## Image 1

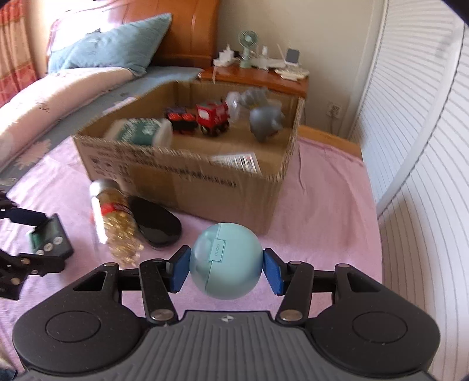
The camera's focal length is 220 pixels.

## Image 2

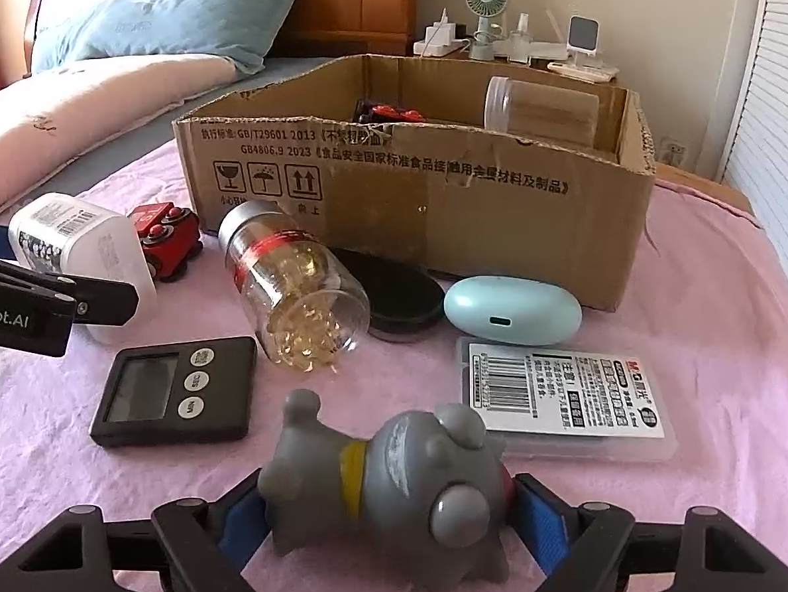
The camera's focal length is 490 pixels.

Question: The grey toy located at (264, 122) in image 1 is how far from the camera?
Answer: Its depth is about 28.2 cm.

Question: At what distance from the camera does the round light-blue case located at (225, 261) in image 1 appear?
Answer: Roughly 11.9 cm.

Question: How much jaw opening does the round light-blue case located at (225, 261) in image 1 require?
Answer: Roughly 4.3 cm.

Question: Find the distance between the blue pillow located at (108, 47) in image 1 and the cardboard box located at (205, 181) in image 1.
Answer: They're about 113.8 cm apart.

